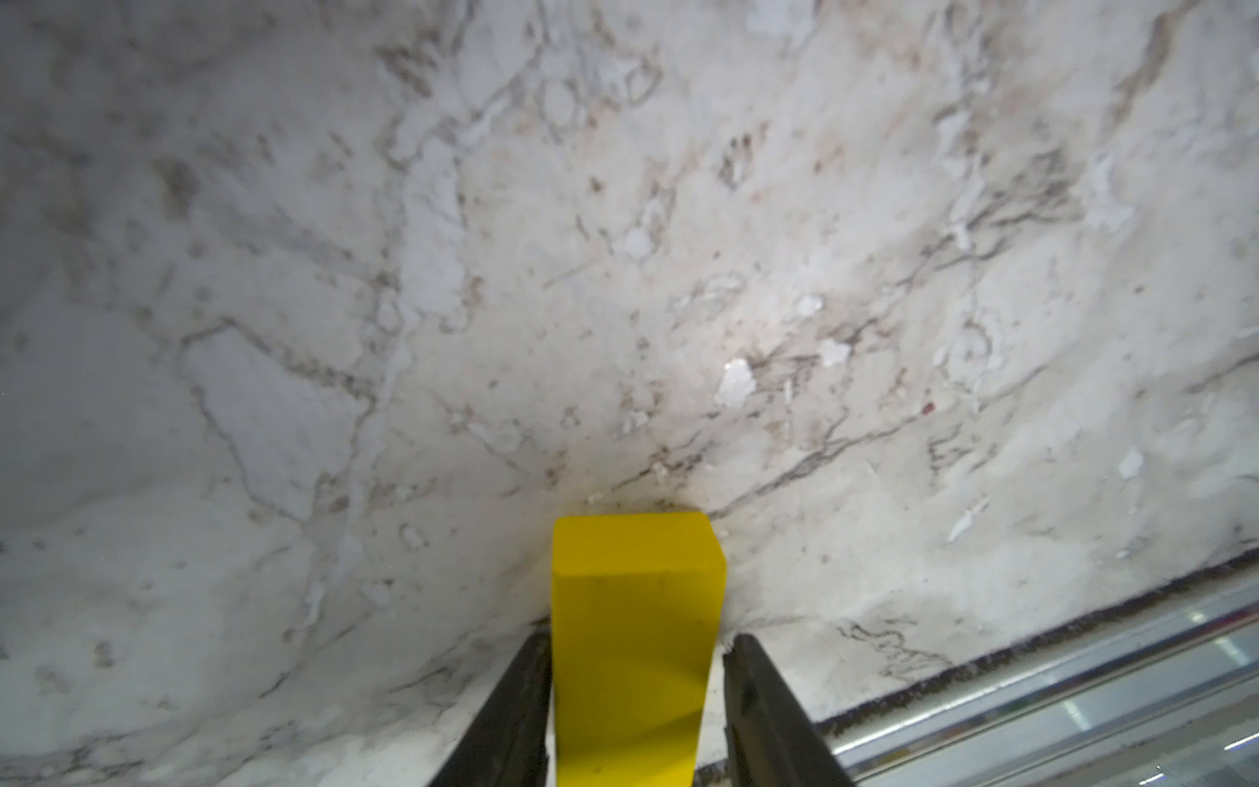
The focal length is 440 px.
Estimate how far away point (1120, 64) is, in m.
0.07
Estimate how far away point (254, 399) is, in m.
0.07
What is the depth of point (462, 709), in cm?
10.2
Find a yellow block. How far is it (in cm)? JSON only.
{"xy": [640, 566], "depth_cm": 7.3}
